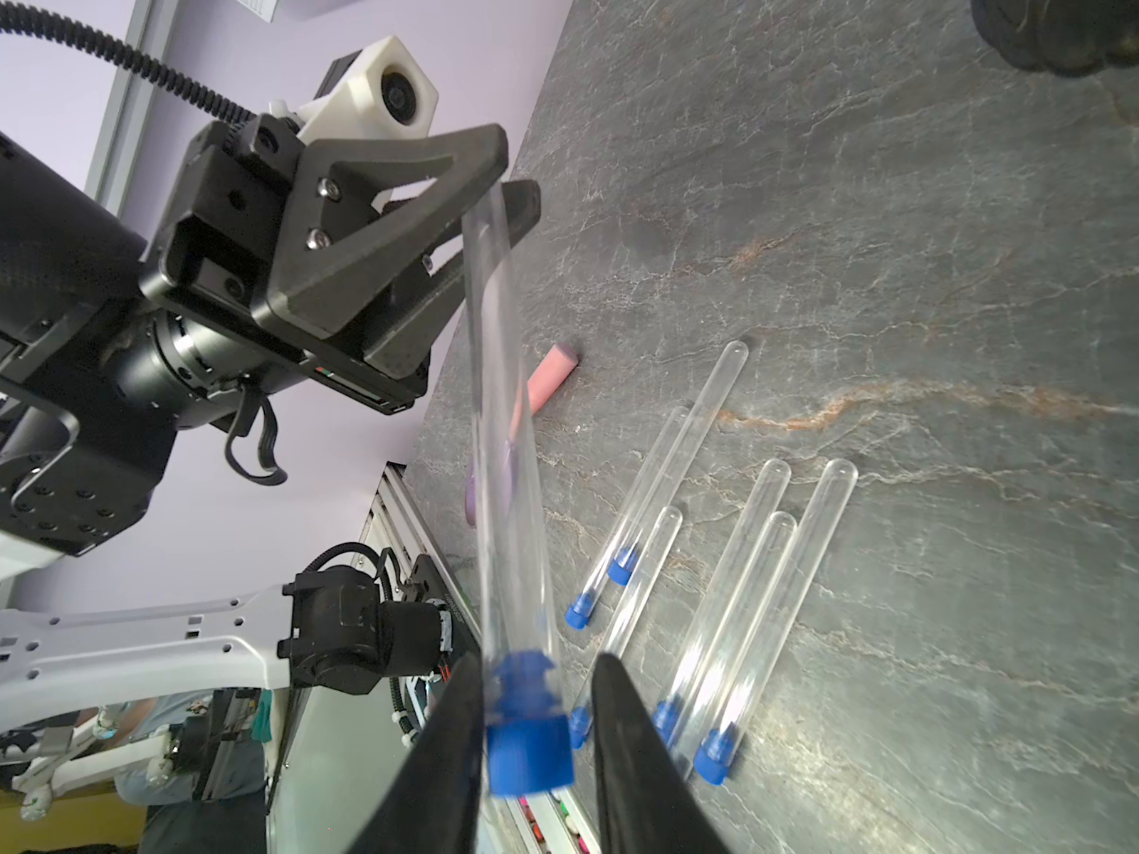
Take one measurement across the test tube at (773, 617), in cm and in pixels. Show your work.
Real span ~ 16.0 cm
Endpoints: (703, 778), (843, 459)
Apparent span = sqrt((843 - 703)**2 + (778 - 459)**2) = 348 px
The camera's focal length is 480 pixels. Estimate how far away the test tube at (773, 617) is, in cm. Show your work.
Depth = focal length * real span / apparent span = 480 * 16.0 / 348 = 22.1 cm
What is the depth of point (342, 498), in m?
0.720
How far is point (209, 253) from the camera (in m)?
0.147
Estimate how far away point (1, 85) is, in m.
0.438
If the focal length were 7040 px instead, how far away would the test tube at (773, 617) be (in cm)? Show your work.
Depth = focal length * real span / apparent span = 7040 * 16.0 / 348 = 323.7 cm
